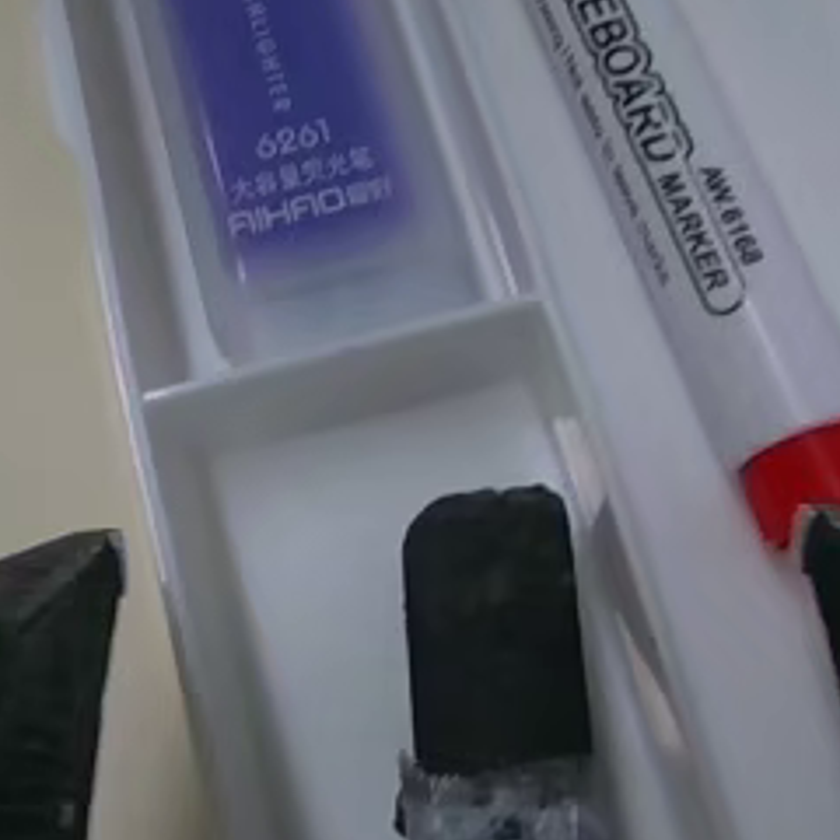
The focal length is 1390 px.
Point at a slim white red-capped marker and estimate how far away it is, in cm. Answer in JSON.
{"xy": [768, 369], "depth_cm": 12.1}
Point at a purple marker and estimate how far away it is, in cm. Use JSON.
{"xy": [264, 47], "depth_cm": 13.2}
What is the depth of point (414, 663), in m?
0.112
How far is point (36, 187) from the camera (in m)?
0.148
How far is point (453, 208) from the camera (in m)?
0.133
